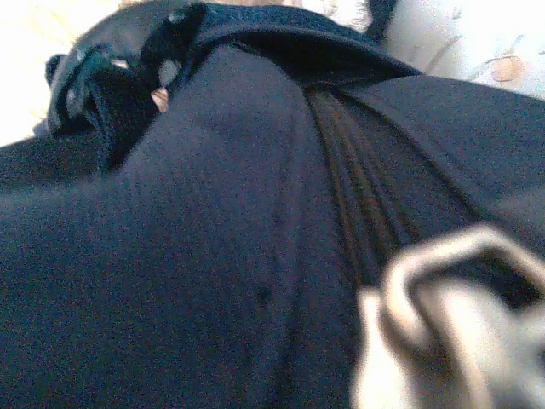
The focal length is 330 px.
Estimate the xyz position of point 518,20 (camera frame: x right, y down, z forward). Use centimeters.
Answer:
(8.4, -6.3, 11.3)

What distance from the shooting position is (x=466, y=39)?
0.129 m

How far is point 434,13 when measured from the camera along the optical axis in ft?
0.448

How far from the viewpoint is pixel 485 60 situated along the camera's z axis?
12.5cm

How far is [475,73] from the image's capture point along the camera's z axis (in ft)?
0.422

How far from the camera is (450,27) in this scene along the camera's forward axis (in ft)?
0.434

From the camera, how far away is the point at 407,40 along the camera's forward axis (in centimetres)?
15.1

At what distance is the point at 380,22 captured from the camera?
0.526 feet

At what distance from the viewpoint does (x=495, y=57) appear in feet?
0.399

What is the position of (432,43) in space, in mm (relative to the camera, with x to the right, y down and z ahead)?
(67, -69, 141)

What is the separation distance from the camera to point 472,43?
12.7 centimetres
